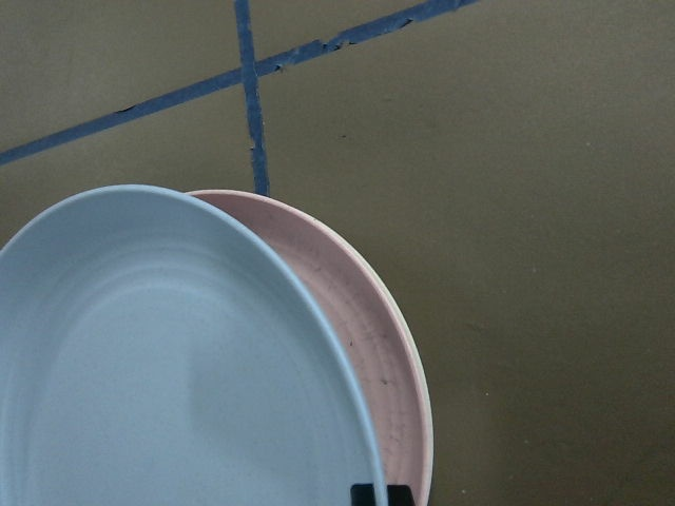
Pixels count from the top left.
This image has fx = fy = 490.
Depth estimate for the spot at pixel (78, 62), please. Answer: 13.9 in
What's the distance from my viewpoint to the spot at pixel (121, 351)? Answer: 8.1 in
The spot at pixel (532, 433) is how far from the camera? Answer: 8.8 in
